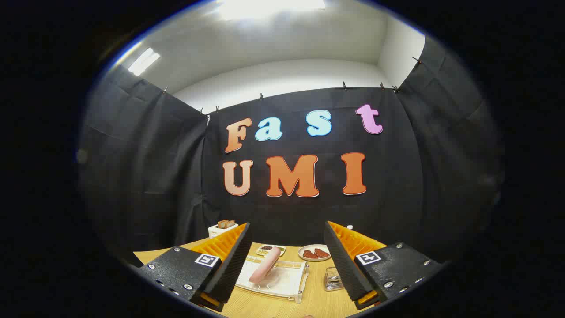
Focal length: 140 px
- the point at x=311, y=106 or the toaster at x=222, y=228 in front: the toaster at x=222, y=228
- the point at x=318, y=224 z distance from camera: 82 centimetres
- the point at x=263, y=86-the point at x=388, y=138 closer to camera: the point at x=388, y=138
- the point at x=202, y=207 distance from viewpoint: 104 centimetres
